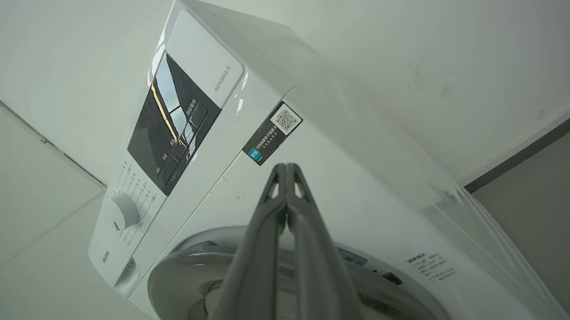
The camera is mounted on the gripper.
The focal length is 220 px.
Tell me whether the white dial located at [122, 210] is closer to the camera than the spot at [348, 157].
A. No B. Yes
A
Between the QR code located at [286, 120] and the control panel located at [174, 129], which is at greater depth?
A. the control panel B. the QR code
A
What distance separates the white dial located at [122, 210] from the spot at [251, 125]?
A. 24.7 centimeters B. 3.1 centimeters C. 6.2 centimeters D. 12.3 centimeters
A
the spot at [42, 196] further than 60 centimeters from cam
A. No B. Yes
B
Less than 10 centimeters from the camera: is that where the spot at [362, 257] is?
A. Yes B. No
B
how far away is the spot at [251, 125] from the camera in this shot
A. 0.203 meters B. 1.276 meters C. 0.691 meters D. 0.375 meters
A
